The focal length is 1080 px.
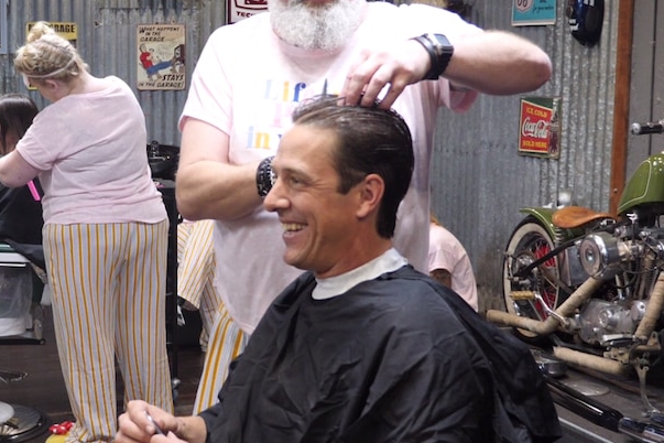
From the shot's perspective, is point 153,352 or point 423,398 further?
point 153,352

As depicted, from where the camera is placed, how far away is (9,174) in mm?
3967

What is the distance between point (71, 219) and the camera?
3.90m

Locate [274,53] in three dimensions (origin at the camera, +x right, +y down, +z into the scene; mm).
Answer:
(-112, -329, 2113)

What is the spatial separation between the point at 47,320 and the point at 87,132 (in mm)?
2967

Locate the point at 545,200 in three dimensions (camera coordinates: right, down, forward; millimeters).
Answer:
(1168, -118, 5970)

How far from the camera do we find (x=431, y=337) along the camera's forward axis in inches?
66.9

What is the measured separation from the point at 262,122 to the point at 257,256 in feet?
0.85

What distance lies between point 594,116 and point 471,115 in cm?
113

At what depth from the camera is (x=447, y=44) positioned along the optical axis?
6.03ft

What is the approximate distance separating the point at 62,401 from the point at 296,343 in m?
3.33

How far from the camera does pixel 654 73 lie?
17.0 feet

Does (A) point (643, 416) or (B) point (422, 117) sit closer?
(B) point (422, 117)

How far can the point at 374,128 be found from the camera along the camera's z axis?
5.82ft

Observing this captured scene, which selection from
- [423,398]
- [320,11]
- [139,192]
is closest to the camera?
[423,398]

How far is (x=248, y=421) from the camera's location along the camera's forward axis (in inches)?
74.9

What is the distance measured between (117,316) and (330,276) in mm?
2428

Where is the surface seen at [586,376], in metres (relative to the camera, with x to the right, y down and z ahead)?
(1.16, 0.71, 5.01)

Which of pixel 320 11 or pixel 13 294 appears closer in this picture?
pixel 320 11

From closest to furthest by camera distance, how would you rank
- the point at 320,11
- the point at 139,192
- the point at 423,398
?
the point at 423,398, the point at 320,11, the point at 139,192

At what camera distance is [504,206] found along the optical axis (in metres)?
6.32

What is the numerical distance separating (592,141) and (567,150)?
201 millimetres

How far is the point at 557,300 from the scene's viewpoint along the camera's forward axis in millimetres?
5322
